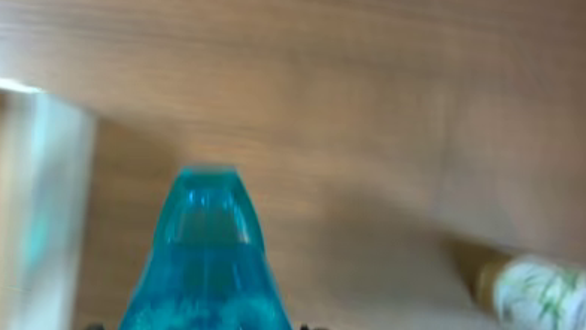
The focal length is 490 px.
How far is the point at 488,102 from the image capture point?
0.35m

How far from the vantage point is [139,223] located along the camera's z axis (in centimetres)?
31.4

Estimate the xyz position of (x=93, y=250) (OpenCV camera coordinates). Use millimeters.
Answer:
(-134, 57, 308)

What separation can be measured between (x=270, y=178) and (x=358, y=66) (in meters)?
0.10

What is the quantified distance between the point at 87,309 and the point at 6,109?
0.15 m

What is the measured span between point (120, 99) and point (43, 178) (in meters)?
0.10

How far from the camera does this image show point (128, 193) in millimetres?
313

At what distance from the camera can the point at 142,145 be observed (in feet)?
1.03

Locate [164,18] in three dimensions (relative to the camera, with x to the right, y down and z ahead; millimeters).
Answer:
(-87, -99, 320)

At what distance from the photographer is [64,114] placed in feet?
0.86

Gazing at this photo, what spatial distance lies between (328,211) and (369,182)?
0.108ft

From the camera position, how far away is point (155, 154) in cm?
31.7

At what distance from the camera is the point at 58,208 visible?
26.7 cm

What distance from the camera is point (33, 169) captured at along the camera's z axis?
0.22 meters

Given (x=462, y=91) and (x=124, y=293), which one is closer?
(x=124, y=293)

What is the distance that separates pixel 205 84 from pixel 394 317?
0.20 meters

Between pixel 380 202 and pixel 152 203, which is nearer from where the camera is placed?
pixel 152 203

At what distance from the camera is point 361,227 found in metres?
0.34

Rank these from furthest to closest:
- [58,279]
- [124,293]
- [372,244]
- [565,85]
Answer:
[565,85], [372,244], [124,293], [58,279]

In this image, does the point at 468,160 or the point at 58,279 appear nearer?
the point at 58,279

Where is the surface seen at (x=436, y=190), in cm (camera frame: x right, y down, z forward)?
(9.4, 1.7, 34.3)

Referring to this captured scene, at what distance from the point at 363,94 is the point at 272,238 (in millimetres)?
114

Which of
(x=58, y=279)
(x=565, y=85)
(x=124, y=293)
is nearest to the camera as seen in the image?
(x=58, y=279)
